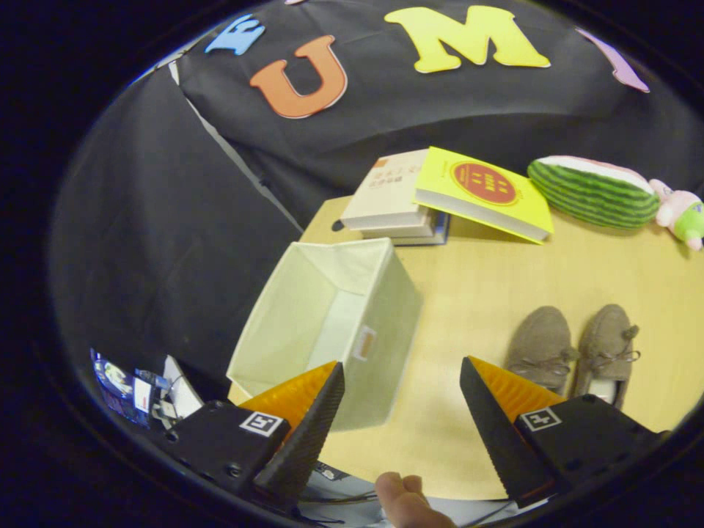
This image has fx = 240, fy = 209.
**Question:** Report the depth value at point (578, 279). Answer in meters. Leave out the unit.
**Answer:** 0.244

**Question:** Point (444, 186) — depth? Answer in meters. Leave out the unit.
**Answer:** 0.343

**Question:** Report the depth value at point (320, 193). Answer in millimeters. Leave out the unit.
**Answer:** 877

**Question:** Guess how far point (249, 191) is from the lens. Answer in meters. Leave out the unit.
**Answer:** 0.875

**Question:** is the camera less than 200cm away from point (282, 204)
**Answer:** Yes

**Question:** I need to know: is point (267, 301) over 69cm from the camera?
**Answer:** No

